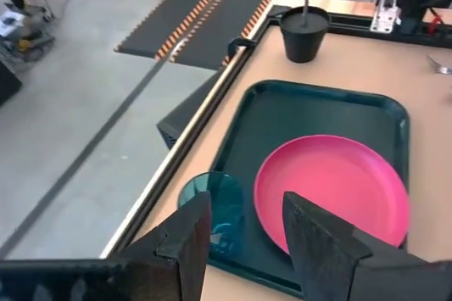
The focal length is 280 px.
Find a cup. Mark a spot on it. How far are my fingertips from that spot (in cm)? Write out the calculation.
Where the fingertips would meet: at (247, 203), depth ~ 11.0 cm
Cup: at (303, 34), depth ~ 69.1 cm
Ahead = object depth - fingertip depth = 69.1 - 11.0 = 58.1 cm
Right of the fingertips ~ 19.5 cm
Down from the fingertips ~ -32.6 cm
Straight-line distance = sqrt(ahead**2 + right**2 + down**2) = sqrt(58.1**2 + 19.5**2 + (-32.6)**2) = 69.4 cm
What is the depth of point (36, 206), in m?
1.784
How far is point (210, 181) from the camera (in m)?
0.399
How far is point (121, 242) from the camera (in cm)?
54.3
